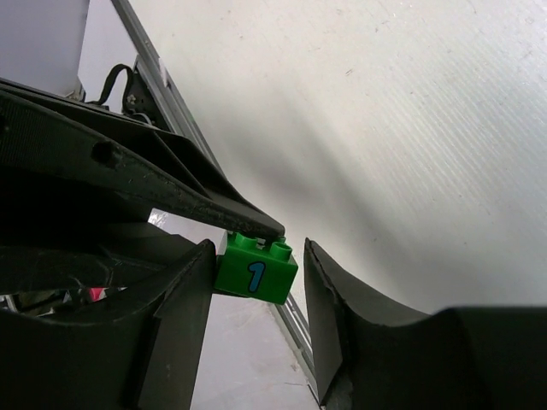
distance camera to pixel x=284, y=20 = 12.3 in.
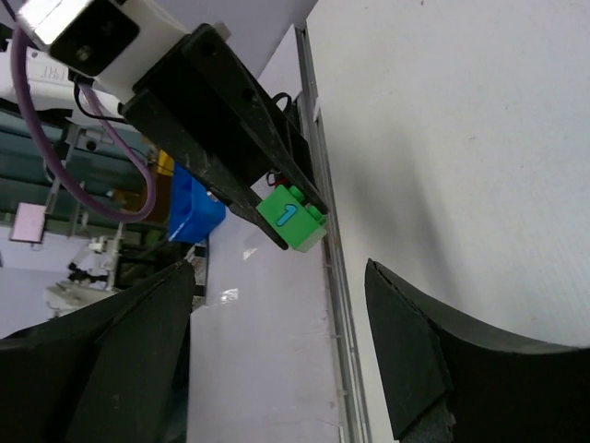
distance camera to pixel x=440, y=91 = 14.6 in.
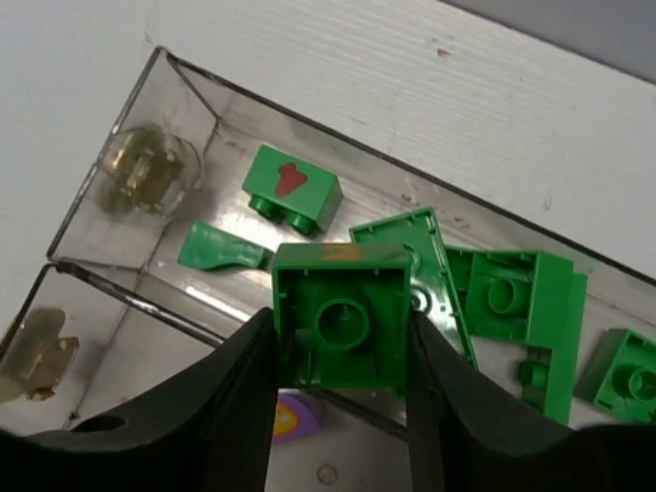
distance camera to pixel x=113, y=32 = 10.4 in.
